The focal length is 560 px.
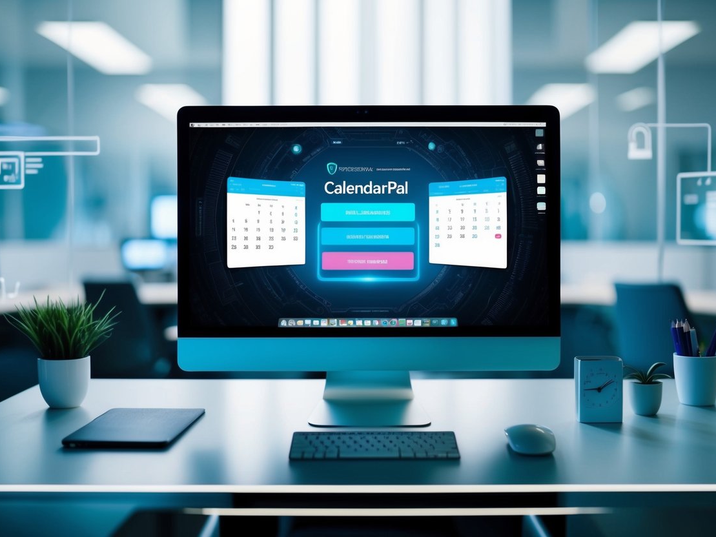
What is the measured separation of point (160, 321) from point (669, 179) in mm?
3616

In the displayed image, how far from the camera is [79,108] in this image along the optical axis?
384 centimetres

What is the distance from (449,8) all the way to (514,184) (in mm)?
2732

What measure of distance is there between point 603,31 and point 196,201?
3780mm

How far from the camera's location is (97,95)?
3.93 meters

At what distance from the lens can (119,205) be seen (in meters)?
4.20

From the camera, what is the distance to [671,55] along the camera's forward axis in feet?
12.3

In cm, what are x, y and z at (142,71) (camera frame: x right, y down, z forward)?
(-154, -140, 404)

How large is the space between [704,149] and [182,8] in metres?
3.64

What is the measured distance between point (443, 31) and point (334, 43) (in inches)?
26.8

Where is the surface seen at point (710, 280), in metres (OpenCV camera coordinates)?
(2.29, 0.08, 3.61)

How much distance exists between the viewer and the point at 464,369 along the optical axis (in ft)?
3.80

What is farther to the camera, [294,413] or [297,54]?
[297,54]

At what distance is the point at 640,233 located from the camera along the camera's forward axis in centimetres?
396

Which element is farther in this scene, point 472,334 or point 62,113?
point 62,113

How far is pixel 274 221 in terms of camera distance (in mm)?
1150

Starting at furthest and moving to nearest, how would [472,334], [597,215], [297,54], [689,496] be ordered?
[597,215], [297,54], [472,334], [689,496]

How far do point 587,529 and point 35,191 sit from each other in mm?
3762

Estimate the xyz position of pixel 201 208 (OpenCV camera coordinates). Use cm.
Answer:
(-32, -12, 115)

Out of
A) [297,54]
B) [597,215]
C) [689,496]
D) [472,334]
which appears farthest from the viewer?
[597,215]

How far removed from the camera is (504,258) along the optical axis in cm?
114

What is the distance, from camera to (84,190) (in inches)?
151
